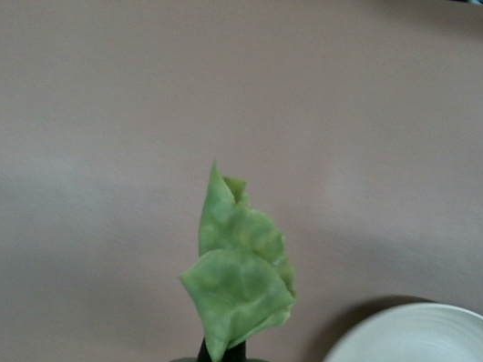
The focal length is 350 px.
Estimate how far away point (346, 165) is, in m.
0.320
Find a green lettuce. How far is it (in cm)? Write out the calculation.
Pixel: (240, 282)
Edge pixels: (180, 278), (283, 239)
Span in pixels = sqrt((283 - 180)^2 + (278 - 239)^2) = 110 px
Actual span ≈ 4.3 cm
Distance = focal length * actual span / span in pixels = 350 * 4.3 / 110 = 13.7 cm
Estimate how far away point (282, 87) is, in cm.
31.9
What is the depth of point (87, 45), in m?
0.319
